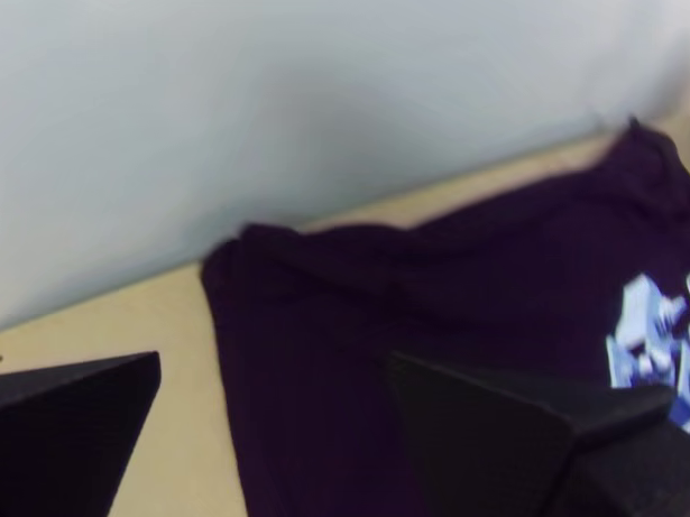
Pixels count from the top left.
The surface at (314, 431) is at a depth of 24 cm.
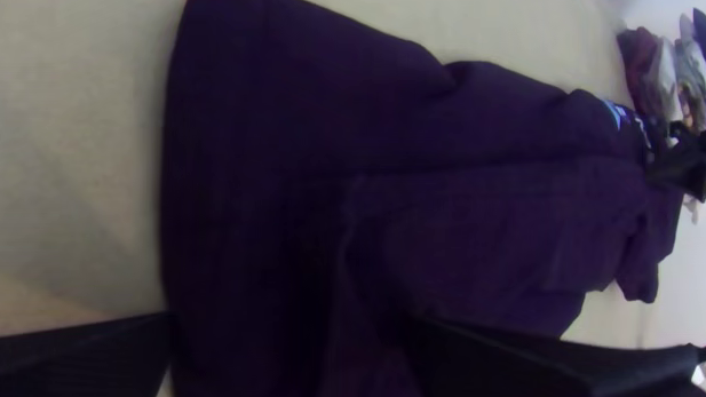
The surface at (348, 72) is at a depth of 13 cm.
